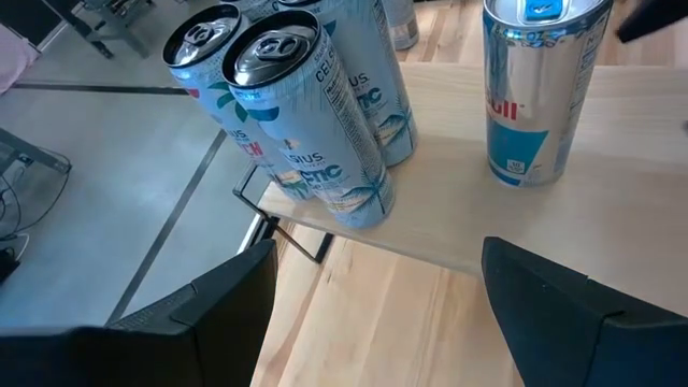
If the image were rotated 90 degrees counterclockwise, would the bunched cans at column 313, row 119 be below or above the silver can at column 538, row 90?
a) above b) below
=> b) below
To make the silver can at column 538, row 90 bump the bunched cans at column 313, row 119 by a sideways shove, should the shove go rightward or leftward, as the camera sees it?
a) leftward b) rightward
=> a) leftward
